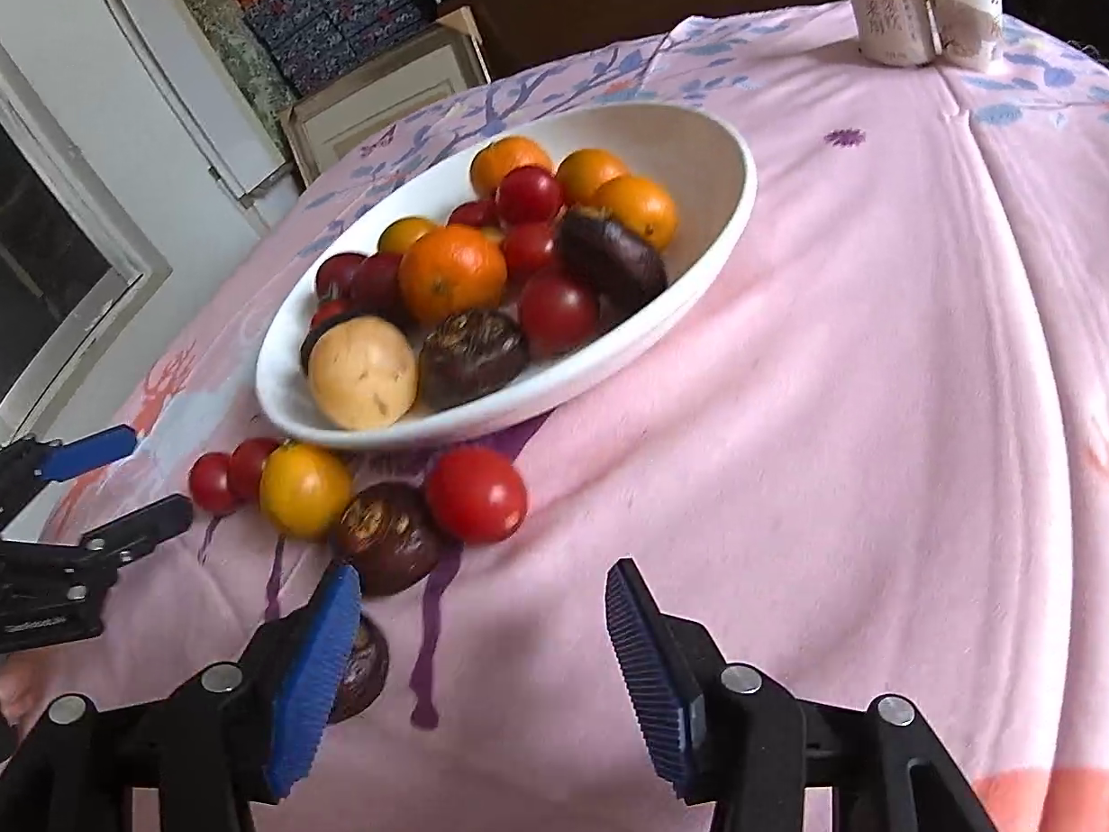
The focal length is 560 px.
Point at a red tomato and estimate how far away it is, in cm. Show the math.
Location: (473, 486)
Opposite edges: (425, 494), (526, 494)
Size in the image = 526 − 425 = 101 px
Real size ≈ 3.0 cm
Depth = focal length × real size ÷ size in the image = 560 × 3.0 ÷ 101 = 16.6 cm
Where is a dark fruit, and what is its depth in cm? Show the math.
Location: (473, 352)
Opposite edges: (420, 374), (522, 334)
Size in the image = √((522 − 420)² + (374 − 334)²) = 110 px
Real size ≈ 4.1 cm
Depth = focal length × real size ÷ size in the image = 560 × 4.1 ÷ 110 = 20.9 cm
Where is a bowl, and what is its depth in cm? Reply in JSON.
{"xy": [678, 148], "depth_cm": 23.7}
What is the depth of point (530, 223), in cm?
23.5
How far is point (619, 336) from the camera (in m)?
0.152
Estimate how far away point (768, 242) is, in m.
0.202
